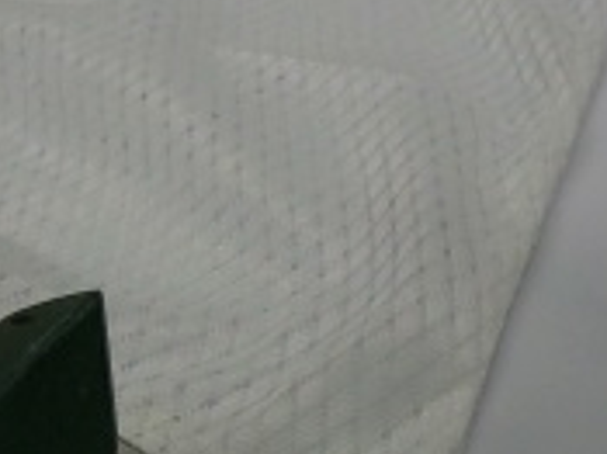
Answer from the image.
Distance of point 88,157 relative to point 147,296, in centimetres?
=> 5.0 centimetres
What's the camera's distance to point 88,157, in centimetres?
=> 19.8 centimetres
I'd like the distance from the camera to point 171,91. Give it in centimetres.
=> 21.0 centimetres
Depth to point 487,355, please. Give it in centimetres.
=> 14.7 centimetres
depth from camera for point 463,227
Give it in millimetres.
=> 170 millimetres
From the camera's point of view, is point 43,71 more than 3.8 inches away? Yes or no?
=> yes
